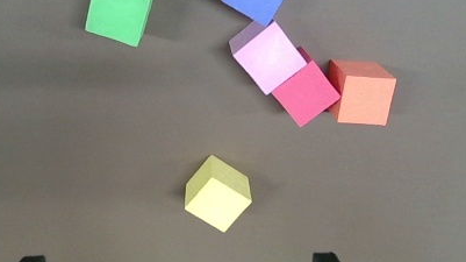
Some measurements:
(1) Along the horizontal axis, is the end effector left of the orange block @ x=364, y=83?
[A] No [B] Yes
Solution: [B]
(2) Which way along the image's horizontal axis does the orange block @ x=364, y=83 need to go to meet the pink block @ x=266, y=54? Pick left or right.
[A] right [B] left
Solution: [B]
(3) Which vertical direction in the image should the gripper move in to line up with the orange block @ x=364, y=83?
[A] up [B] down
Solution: [A]
